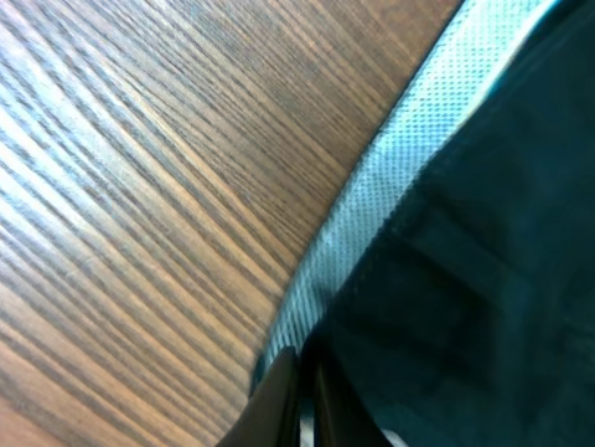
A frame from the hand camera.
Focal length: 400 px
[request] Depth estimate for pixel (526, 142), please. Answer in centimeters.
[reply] ~11.0 cm
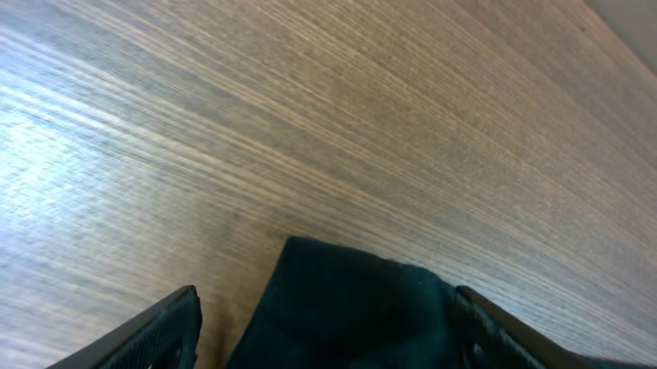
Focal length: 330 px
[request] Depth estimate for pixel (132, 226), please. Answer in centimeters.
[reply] ~12.0 cm
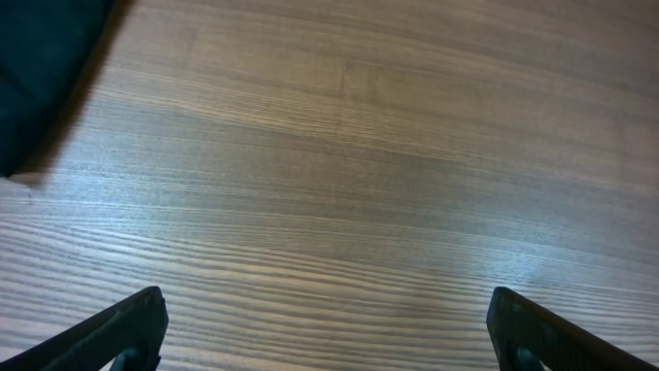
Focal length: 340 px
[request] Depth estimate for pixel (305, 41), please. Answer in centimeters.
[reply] ~37.2 cm
